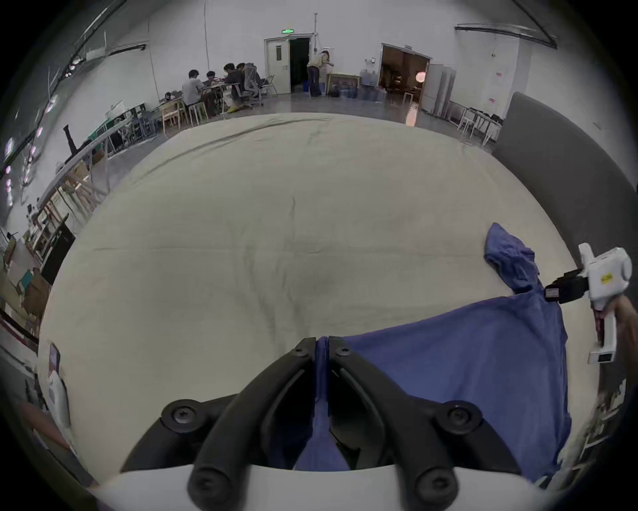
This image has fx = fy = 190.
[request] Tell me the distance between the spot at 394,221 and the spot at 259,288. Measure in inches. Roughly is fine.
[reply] 10 inches
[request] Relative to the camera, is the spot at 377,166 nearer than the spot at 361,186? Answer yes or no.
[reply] No
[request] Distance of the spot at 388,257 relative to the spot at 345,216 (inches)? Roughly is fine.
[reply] 4 inches
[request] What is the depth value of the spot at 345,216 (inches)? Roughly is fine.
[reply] 12 inches
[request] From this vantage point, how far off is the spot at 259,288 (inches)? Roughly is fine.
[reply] 9 inches
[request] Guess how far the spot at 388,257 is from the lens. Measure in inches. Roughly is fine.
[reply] 10 inches
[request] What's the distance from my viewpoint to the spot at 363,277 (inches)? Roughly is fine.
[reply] 10 inches
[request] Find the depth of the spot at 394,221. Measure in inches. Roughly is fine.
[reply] 12 inches
